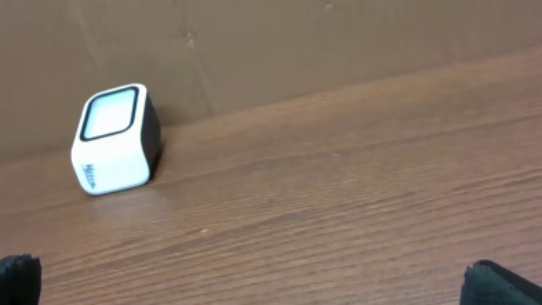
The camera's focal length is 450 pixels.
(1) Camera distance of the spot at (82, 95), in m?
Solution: 0.665 m.
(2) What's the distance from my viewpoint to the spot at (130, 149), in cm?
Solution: 51.7 cm.
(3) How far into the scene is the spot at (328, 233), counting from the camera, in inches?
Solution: 15.2 in.
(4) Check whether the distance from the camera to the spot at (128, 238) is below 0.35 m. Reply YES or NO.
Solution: NO.
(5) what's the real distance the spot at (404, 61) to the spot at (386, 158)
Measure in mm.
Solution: 205 mm.
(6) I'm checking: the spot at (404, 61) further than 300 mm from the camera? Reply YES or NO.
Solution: YES.
